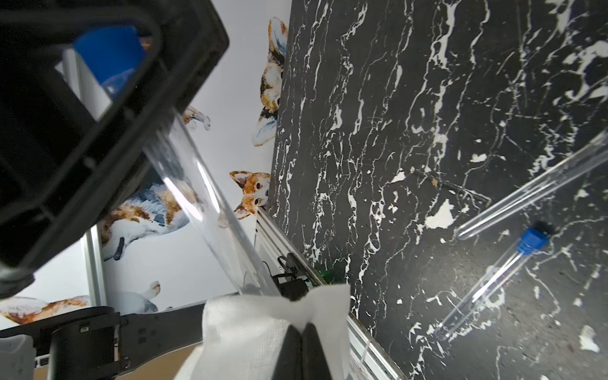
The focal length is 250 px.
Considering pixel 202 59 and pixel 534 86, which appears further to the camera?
pixel 534 86

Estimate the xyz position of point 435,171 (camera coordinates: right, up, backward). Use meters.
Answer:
(0.160, 0.021, -0.305)

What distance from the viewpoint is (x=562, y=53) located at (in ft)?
0.695

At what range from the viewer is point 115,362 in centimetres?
30.8

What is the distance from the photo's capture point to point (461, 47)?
10.89 inches

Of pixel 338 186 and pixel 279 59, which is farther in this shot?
pixel 279 59

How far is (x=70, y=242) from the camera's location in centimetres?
6.8

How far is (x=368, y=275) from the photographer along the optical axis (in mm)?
405

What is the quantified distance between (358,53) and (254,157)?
1.277 feet

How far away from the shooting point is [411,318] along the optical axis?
1.118 ft

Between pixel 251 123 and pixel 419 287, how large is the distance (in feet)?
1.708

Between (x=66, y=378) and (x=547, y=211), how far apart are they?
0.515 m

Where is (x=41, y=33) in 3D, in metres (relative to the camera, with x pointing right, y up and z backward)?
(-0.065, 0.036, -0.063)

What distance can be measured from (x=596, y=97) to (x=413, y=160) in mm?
161

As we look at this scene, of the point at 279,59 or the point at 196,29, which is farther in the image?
the point at 279,59

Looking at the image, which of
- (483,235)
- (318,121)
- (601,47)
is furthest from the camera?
(318,121)

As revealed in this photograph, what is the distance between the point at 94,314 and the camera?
1.052 feet

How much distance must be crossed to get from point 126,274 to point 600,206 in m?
0.831

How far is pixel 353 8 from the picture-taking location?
0.409 metres

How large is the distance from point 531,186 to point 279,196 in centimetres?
50.8

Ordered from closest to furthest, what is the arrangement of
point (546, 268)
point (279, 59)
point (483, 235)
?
1. point (546, 268)
2. point (483, 235)
3. point (279, 59)

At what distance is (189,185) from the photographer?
0.268 ft

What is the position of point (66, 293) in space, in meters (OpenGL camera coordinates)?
(-0.552, -0.224, -0.579)
